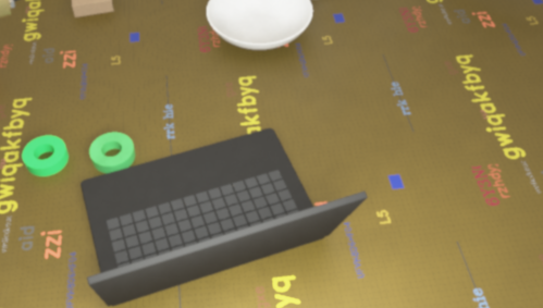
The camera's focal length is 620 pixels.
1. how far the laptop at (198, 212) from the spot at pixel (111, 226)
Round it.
0.12 m
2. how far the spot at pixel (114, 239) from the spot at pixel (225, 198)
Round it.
0.17 m
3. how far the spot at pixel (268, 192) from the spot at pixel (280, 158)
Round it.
0.07 m
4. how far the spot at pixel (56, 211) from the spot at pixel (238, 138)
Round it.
0.30 m
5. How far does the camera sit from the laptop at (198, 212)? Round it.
0.88 m
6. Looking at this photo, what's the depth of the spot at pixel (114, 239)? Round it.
0.85 m
